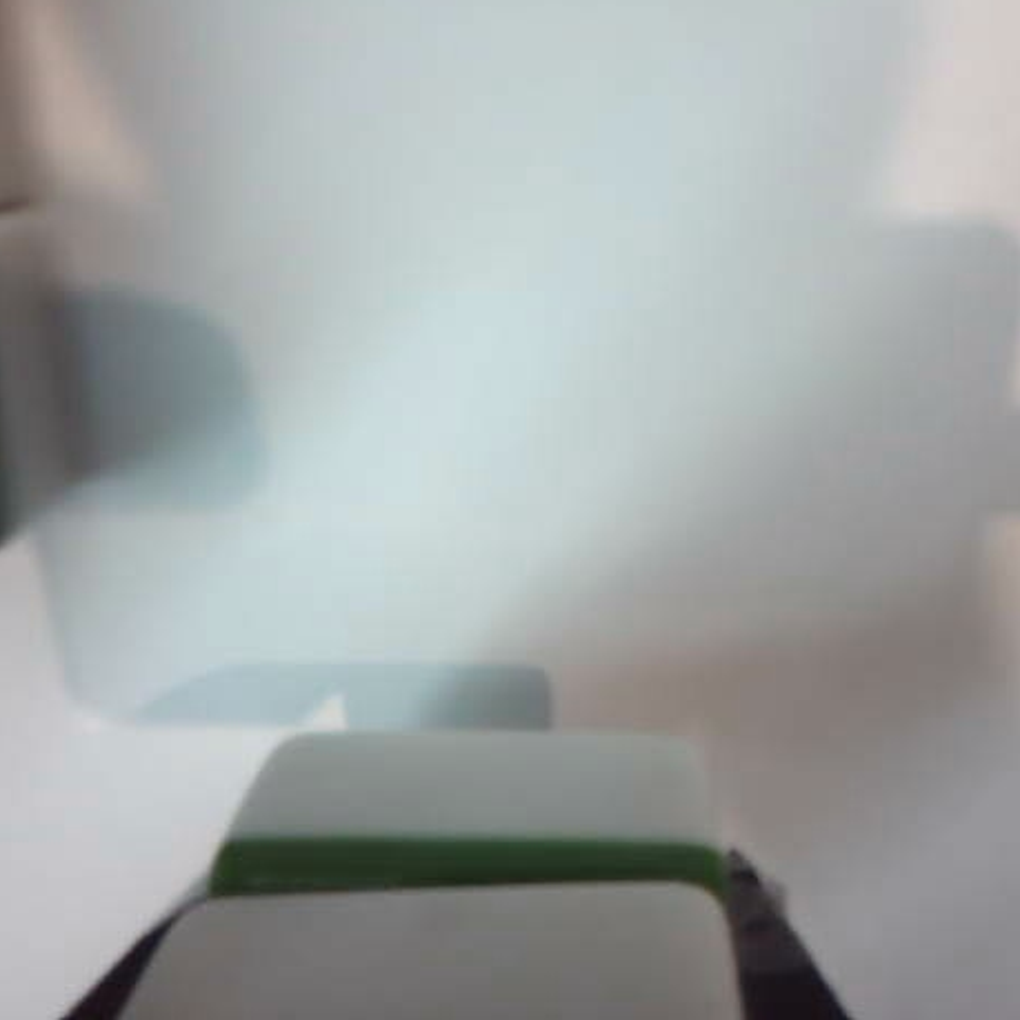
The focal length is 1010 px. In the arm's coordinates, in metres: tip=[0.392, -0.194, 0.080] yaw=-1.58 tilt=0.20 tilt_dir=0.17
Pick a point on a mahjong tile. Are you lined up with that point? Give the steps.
Mahjong tile: at (463, 921)
Going straight down, the gripper lands at: (524, 679)
Offset right in the picture ≈ 0.001 m
Offset up in the picture ≈ 0.011 m, ignoring height (the point only appears below the landing spot because of the viewpoint)
Picture right, in the arm's axes = (cos(yaw), sin(yaw)) = (cos(-1.58), sin(-1.58)) = (-0.009, -1.000)
Picture up, in the arm's axes = (-sin(yaw), cos(yaw)) = (1.000, -0.009)
Move = offset right * picture right + offset up * picture up = 0.001 * (-0.009, -1.000) + 0.011 * (1.000, -0.009) = (0.011, -0.001) m
Goal = tip + move = (0.392, -0.194) + (0.011, -0.001) = (0.403, -0.195) m
Distance to move = sqrt(0.011^2 + (-0.001)^2) = 0.011 m
Lined up (within 0.02 m)? 0.011 < 0.02, so yes
